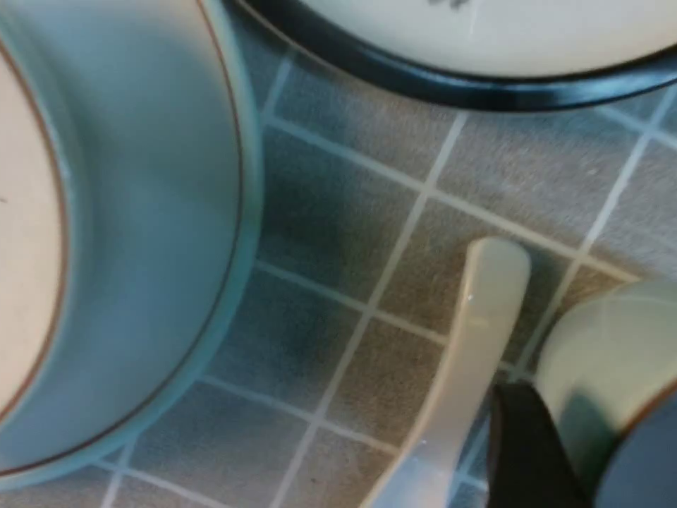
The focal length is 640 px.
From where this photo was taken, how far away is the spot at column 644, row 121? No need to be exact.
About 16 centimetres.

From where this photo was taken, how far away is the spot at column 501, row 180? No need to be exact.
About 17 centimetres.

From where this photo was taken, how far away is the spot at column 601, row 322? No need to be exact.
About 15 centimetres.

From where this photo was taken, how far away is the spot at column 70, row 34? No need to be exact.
About 15 centimetres.

